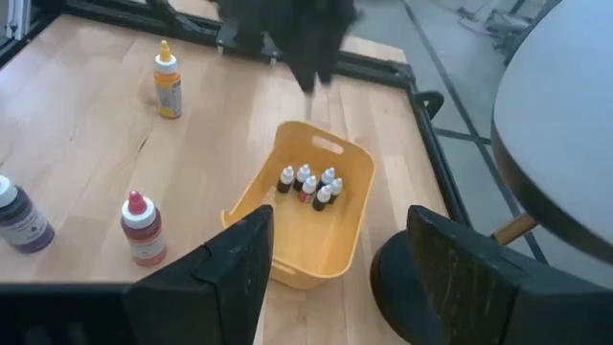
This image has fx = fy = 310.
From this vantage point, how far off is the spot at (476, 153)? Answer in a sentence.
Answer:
The camera is 213.0 cm from the spot at (476, 153).
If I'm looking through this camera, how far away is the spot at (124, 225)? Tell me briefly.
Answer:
Roughly 28.1 cm.
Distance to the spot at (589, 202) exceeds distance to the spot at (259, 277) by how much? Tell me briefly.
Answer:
By about 8.9 cm.
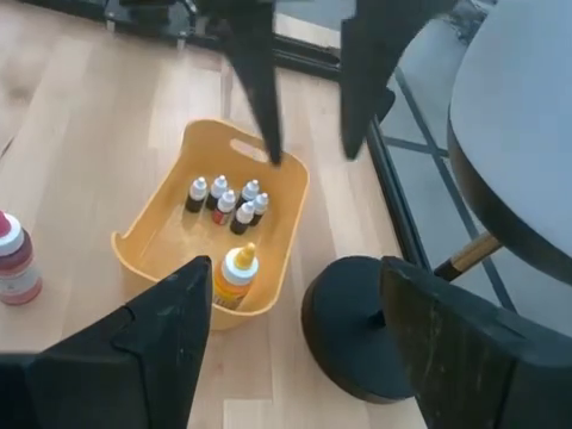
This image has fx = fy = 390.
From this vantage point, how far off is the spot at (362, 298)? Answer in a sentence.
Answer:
The camera is 42.2 cm from the spot at (362, 298).
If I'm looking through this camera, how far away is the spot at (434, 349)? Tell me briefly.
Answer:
Roughly 7.8 cm.
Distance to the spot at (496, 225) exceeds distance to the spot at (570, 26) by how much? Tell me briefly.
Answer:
By about 4.5 cm.
